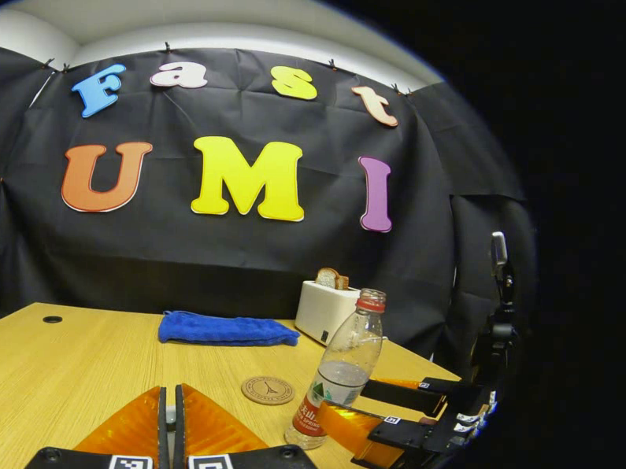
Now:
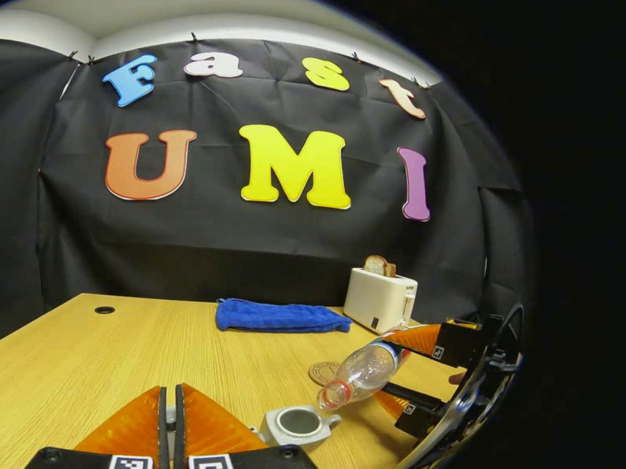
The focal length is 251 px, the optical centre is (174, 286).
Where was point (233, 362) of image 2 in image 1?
[164, 374]
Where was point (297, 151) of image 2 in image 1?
[250, 163]
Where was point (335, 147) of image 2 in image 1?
[291, 158]
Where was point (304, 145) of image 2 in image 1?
[258, 156]
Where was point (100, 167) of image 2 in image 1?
[57, 178]
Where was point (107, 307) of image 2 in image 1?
[55, 316]
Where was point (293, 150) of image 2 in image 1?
[246, 162]
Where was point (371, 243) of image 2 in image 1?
[324, 255]
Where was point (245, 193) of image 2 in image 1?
[195, 206]
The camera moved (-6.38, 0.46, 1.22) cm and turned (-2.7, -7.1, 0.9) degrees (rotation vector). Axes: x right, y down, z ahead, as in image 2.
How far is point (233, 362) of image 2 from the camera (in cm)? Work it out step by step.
Match in image 1: (164, 374)
Lens distortion: too large to triangulate
Estimated depth ≈ 40.3 cm
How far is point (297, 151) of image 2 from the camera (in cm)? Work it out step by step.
Match in image 1: (250, 163)
Lens distortion: too large to triangulate
Estimated depth ≈ 58.7 cm
